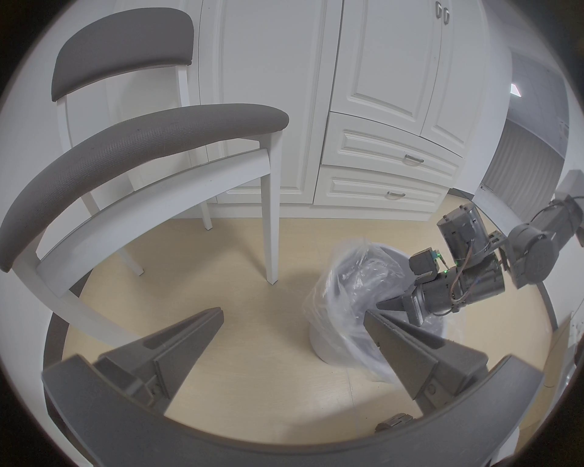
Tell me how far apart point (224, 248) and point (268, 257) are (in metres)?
0.263

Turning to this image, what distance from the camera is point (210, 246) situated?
21.81 inches

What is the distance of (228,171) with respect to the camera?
176 millimetres

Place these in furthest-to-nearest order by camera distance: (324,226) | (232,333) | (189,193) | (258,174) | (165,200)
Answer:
(324,226)
(232,333)
(258,174)
(189,193)
(165,200)

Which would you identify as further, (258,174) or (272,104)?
(272,104)

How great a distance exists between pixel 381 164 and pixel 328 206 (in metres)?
0.289

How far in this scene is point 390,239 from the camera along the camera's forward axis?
2.177ft

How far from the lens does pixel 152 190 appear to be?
0.369 feet

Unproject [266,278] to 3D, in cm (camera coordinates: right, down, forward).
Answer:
(-7.8, 13.7, 47.0)

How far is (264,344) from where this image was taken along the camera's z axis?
346 mm

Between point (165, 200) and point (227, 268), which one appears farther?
point (227, 268)

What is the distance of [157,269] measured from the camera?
451 mm

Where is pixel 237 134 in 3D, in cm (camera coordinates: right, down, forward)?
(-5.4, -9.8, 13.5)

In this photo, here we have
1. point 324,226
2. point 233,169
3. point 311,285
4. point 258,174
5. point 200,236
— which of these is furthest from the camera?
point 324,226

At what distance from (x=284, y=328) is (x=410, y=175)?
76.2cm

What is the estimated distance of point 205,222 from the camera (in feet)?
1.941

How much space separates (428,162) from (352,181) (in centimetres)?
38.0

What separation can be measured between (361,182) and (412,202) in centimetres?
35.7

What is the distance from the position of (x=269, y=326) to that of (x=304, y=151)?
21.78 inches

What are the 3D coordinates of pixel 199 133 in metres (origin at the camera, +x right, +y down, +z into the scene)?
(-0.077, -0.084, 0.106)

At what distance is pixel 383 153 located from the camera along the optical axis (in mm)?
504

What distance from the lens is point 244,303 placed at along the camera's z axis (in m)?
0.418

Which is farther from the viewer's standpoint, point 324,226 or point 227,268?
point 324,226
